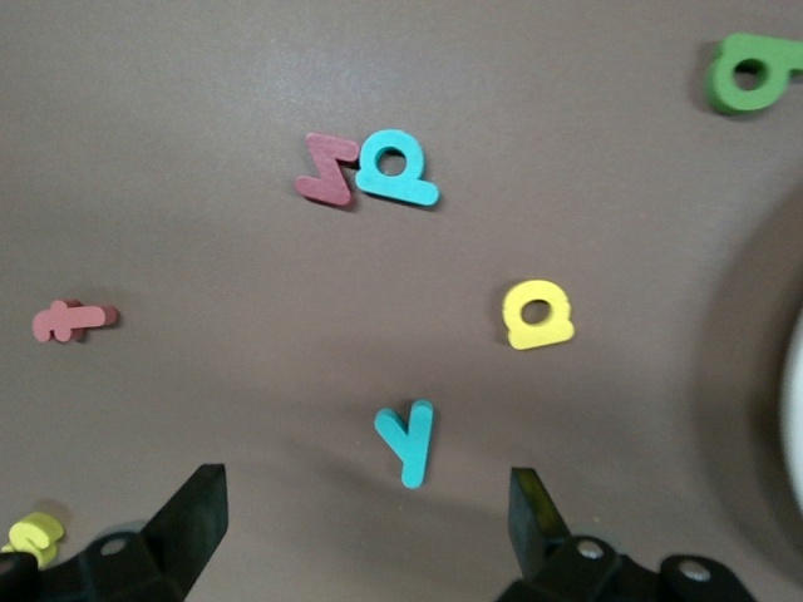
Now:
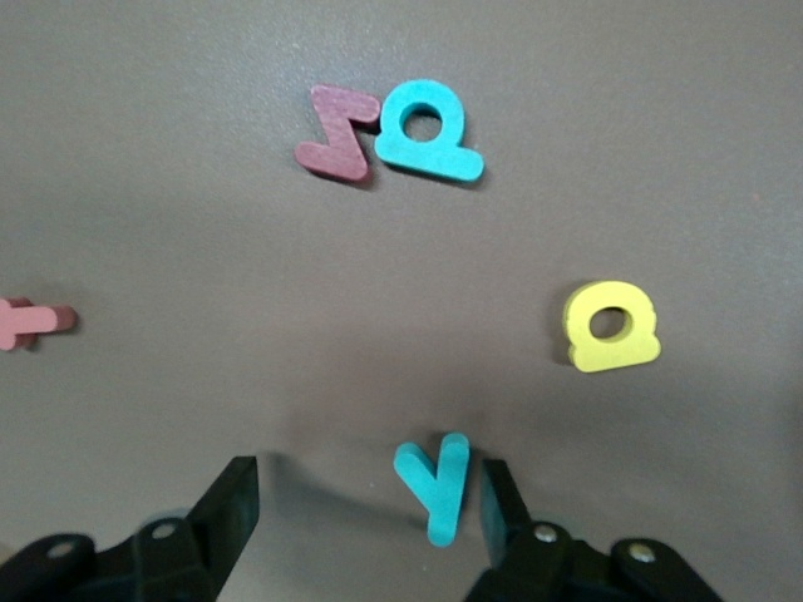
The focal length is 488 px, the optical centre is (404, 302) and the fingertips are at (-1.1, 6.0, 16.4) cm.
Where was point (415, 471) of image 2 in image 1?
[391, 430]
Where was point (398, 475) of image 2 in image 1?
[378, 434]
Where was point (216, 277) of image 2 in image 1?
[232, 281]
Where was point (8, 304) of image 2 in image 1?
[64, 304]
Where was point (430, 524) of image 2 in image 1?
[404, 471]
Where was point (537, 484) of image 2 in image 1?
[486, 438]
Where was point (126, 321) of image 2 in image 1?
[159, 317]
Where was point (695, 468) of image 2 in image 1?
[605, 422]
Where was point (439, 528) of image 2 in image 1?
[411, 473]
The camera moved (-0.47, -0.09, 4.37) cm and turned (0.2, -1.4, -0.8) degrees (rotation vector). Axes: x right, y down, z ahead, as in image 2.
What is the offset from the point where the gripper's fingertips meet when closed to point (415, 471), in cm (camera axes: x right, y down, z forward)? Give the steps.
In image 1: (391, 430)
Lens distortion: small
Without the rotation = (391, 430) rotated by (-0.2, 1.4, 0.8) degrees = (401, 432)
Disparity in y = 432 − 471 = -39 px
Pixels from centre = 432 − 302 = 130 px
Depth = (focal length × move down − pixels from centre × move ahead) / disparity = (488 × (-0.09) − 130 × 4.37) / (-39) = (-43.92 − 568.1) / (-39) = -612.02 / (-39) = 15.7 cm
Right of the camera = (x − centre x) × depth / focal length = (415 − 404) × 15.7 / 488 = 0.4 cm
Down from the camera = (y − centre y) × depth / focal length = (471 − 302) × 15.7 / 488 = 5.4 cm
From the fingertips = (right, down, depth) − fingertips = (0.4, 5.4, 15.7) − (-1.1, 6.0, 16.4) = (1.5, -0.6, -0.7) cm
Between the fingers? yes
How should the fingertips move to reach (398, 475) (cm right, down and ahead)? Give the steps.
In image 1: (378, 434)
Lens distortion: small
Without the rotation = (378, 434) rotated by (-0.2, 1.4, 0.8) degrees = (388, 435)
Disparity in y = 435 − 475 = -40 px
Pixels from centre = 435 − 302 = 133 px
Depth = (focal length × move down − pixels from centre × move ahead) / disparity = (488 × (-0.09) − 133 × 4.37) / (-40) = (-43.92 − 581.21) / (-40) = -625.13 / (-40) = 15.6 cm
Right of the camera = (x − centre x) × depth / focal length = (398 − 404) × 15.6 / 488 = -0.2 cm
Down from the camera = (y − centre y) × depth / focal length = (475 − 302) × 15.6 / 488 = 5.5 cm
From the fingertips = (right, down, depth) − fingertips = (-0.2, 5.5, 15.6) − (-1.1, 6.0, 16.4) = (0.9, -0.5, -0.8) cm
Between the fingers? yes
